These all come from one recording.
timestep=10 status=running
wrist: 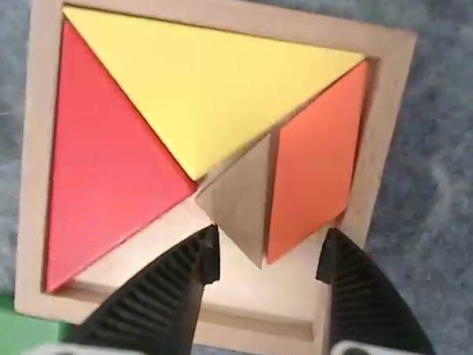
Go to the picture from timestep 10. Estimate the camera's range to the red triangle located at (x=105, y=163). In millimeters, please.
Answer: 124 mm
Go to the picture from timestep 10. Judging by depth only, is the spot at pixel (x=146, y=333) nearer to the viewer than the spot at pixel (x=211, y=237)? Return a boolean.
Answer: True
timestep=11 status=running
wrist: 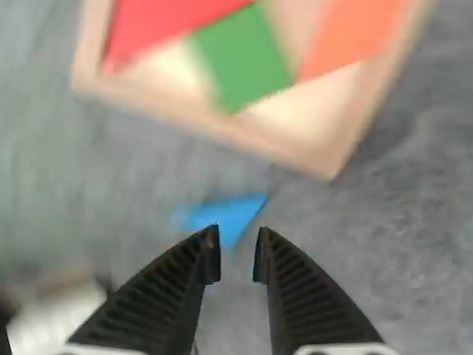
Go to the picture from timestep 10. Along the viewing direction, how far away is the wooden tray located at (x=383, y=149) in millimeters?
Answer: 119 mm
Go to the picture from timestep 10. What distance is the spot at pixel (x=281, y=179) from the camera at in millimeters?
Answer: 121 mm
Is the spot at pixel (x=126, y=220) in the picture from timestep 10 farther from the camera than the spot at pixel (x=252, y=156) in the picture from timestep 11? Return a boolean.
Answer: False
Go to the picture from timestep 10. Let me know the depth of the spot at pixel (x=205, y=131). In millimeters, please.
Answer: 119 mm
